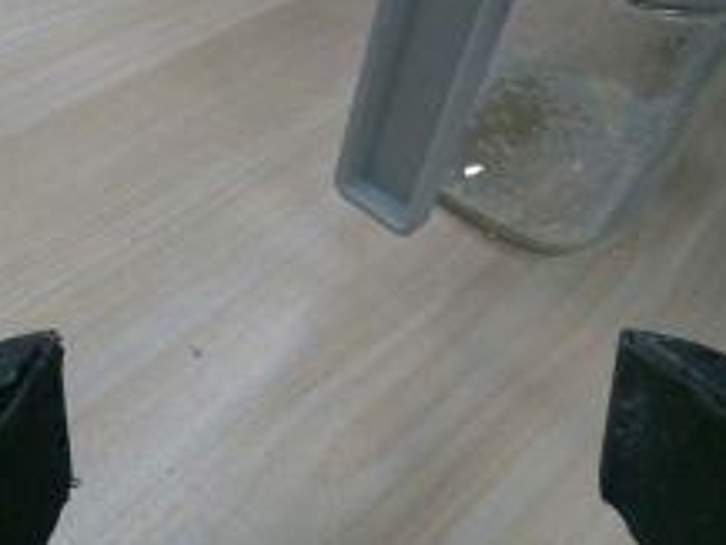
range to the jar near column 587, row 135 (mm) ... 164
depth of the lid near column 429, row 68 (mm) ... 134
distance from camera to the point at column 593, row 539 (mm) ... 143
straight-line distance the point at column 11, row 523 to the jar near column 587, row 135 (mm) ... 137
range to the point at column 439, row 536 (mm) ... 136
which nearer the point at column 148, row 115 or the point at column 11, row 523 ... point at column 11, row 523
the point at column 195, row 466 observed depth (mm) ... 136
